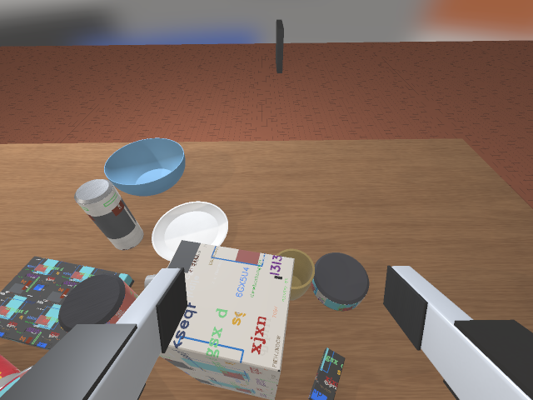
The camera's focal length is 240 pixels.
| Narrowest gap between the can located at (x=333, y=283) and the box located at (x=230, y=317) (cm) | 7.5 |
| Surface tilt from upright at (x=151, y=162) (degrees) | 48 |
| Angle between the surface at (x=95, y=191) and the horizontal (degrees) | 0 |
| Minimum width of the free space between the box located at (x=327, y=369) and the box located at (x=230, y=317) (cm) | 4.1 |
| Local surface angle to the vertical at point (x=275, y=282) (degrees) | 90 |
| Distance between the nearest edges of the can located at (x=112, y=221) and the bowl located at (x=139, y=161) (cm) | 5.2 |
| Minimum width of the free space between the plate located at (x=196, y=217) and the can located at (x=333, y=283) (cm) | 16.7 |
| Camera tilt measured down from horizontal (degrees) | 47 |
